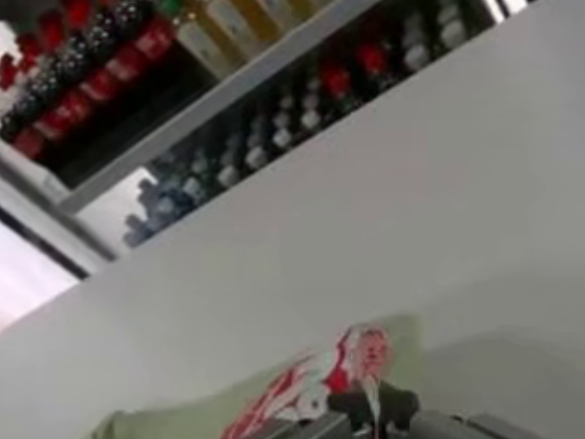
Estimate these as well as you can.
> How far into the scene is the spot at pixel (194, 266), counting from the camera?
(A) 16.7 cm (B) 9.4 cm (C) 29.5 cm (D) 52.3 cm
D
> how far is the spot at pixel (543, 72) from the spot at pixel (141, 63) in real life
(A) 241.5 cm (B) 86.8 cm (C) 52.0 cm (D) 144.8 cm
B
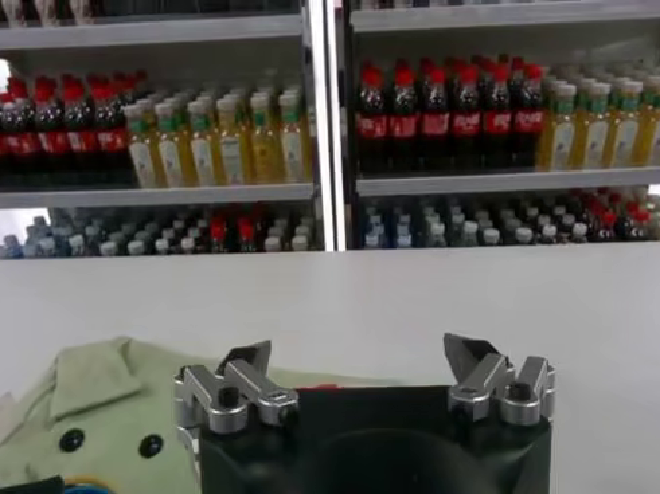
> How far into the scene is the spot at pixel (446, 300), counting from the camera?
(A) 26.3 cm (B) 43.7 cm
B
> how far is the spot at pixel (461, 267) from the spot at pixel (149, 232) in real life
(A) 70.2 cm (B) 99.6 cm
B
